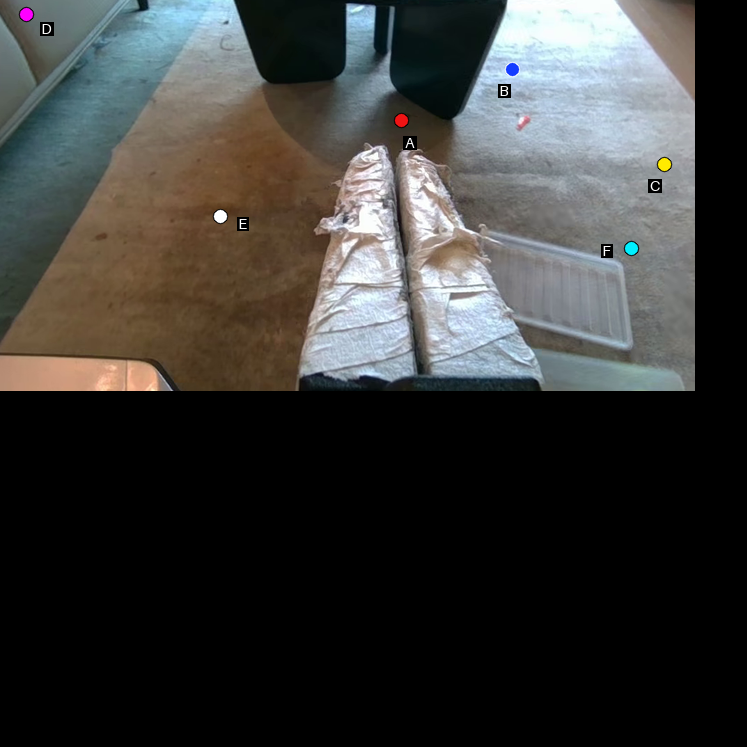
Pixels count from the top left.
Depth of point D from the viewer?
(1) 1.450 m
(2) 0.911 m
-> 2
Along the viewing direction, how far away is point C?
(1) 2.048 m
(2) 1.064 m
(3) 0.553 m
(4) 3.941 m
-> 2
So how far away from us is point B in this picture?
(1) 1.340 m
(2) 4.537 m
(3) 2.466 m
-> 1
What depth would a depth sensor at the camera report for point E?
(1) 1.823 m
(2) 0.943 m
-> 2
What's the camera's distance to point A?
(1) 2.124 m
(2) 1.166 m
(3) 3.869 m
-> 2
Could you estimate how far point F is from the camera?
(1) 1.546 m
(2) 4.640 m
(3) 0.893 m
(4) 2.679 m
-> 3
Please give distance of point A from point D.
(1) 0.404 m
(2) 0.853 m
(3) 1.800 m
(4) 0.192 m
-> 2
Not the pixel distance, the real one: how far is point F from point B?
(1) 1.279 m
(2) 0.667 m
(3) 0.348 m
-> 2
